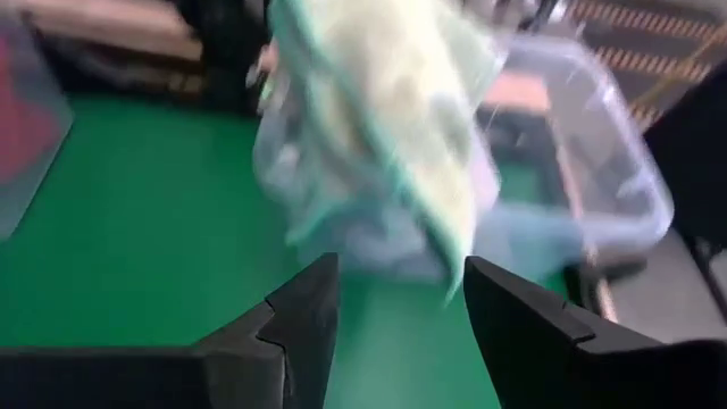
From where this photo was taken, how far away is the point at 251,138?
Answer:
Approximately 0.400 m
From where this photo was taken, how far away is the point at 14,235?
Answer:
Approximately 0.303 m
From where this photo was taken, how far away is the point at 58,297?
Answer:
Approximately 0.282 m
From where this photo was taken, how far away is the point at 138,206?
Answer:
Approximately 0.334 m
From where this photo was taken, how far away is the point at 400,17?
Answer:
Approximately 0.175 m
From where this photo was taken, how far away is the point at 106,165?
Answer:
Approximately 0.352 m
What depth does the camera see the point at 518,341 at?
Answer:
Approximately 0.073 m
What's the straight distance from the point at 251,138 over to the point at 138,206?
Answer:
Approximately 0.130 m
